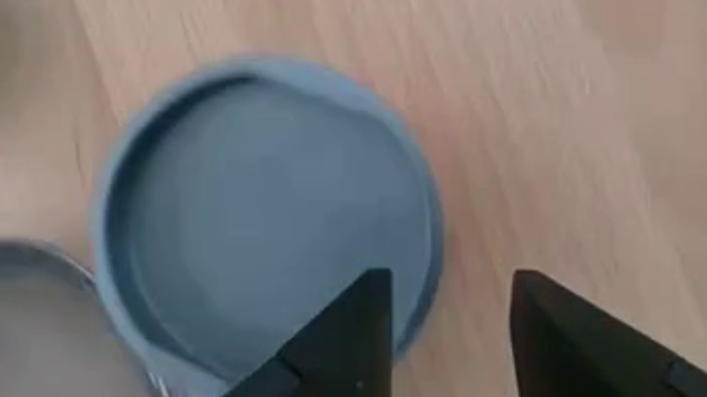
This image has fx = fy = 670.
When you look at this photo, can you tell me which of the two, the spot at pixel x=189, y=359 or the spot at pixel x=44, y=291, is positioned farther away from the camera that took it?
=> the spot at pixel x=44, y=291
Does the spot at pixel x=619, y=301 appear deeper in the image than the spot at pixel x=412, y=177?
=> yes
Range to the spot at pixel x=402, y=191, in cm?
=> Depth: 13.7 centimetres.
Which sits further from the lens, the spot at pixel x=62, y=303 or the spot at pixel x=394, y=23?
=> I'd go with the spot at pixel x=62, y=303.
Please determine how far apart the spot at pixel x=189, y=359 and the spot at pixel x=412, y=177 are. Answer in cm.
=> ~6.0 centimetres
